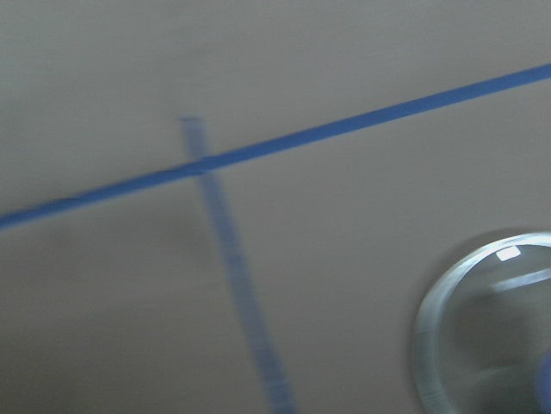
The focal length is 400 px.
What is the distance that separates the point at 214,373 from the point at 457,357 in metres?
0.17

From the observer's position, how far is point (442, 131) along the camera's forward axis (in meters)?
0.28

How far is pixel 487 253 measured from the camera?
284mm

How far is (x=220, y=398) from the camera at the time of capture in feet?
0.94

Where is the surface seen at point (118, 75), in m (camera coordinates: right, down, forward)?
(-0.111, -0.094, 0.283)

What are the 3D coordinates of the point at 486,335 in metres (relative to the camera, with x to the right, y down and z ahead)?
(0.150, 0.089, 0.284)

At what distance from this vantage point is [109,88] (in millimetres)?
283

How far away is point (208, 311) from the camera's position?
11.27 inches

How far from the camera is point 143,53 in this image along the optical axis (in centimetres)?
28.2

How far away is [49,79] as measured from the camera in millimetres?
284

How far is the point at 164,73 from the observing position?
0.925ft

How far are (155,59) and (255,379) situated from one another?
237 millimetres

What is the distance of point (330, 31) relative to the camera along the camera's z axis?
0.28m

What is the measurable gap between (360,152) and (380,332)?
129mm

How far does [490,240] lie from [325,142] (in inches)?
5.34

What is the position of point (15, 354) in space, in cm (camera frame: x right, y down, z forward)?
(-19.1, 10.7, 29.2)

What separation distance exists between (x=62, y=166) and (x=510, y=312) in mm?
336

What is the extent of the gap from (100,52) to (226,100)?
0.10 m
